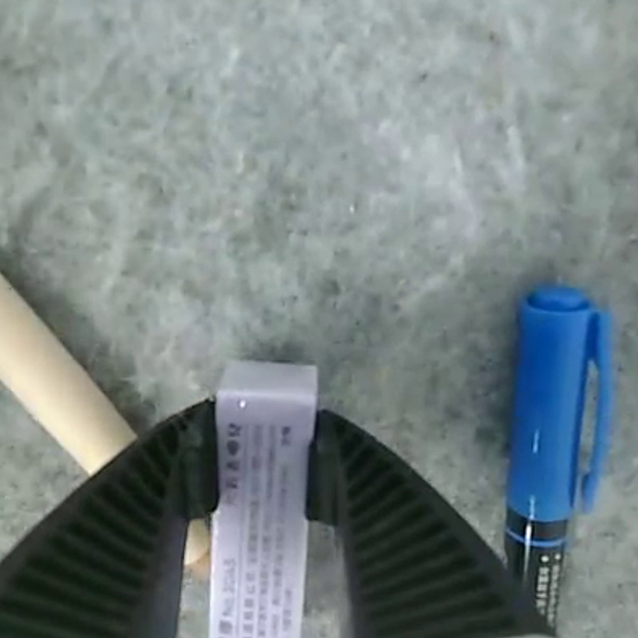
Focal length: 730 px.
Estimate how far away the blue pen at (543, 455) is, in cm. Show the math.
Real size: about 1.6 cm
Edges: (511, 453), (603, 459)
Size in pixels = sqrt((603 - 511)^2 + (459 - 453)^2) = 92 px
Distance = focal length * real size / size in pixels = 730 * 1.6 / 92 = 12.7 cm
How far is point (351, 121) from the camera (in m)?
0.120
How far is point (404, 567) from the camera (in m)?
0.092
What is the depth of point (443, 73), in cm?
11.9
